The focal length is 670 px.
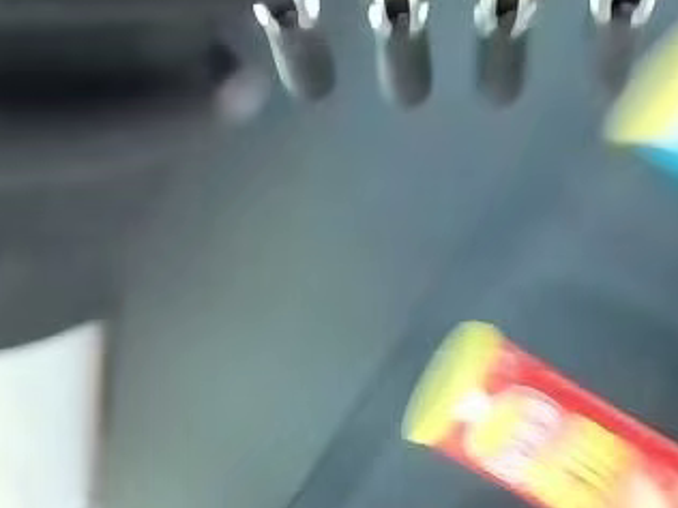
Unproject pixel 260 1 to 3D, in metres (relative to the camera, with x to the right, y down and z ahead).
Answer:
(-0.008, -0.027, 0.072)

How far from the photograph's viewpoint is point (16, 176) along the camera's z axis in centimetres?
7.8

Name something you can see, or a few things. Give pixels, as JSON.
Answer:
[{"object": "red can", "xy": [616, 472]}]

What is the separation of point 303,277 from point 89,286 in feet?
1.327

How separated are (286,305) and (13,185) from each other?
45.5 cm

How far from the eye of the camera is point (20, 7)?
0.066m

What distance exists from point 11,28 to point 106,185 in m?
0.033

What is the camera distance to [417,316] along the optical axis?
514mm

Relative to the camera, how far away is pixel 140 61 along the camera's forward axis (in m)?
0.074

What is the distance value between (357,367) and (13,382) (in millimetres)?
420

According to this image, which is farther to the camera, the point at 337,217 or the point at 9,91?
the point at 337,217

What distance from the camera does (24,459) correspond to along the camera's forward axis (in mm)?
151

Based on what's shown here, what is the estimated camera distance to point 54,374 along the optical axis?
0.136 meters

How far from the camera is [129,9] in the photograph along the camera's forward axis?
2.69 inches

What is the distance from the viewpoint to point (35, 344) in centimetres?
12.7

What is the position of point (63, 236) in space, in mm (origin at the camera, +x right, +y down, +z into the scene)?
(-40, -3, 109)
